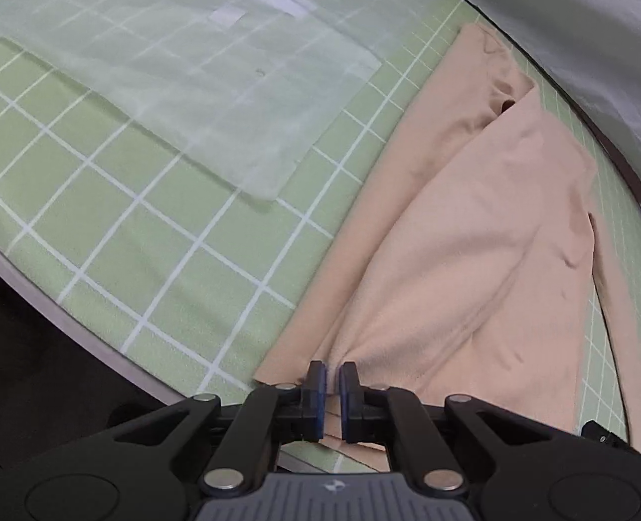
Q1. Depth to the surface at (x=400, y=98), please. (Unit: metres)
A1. 0.281 metres

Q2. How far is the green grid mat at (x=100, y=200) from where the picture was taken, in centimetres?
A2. 15.9 centimetres

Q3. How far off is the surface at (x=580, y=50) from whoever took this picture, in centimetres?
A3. 44.1 centimetres

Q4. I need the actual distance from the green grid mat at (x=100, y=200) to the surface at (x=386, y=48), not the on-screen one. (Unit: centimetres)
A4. 27.7 centimetres

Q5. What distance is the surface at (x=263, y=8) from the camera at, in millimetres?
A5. 256 millimetres

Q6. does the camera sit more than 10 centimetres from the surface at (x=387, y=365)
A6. yes

